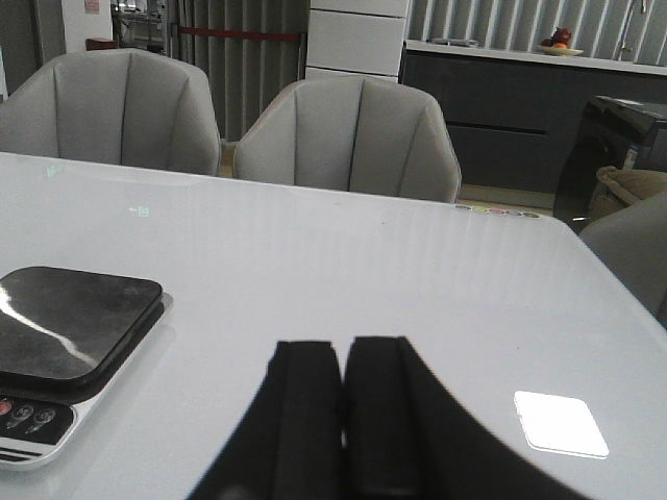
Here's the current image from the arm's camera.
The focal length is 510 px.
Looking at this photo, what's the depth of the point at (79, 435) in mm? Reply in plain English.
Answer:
The camera sees the point at (79, 435) at a depth of 339 millimetres.
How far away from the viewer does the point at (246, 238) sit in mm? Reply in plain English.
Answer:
The point at (246, 238) has a depth from the camera of 670 millimetres.
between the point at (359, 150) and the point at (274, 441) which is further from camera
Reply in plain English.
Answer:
From the camera's viewpoint, the farther of the point at (359, 150) and the point at (274, 441) is the point at (359, 150).
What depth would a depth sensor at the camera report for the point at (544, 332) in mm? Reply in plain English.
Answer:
Relative to the camera, the point at (544, 332) sits at a depth of 522 millimetres.
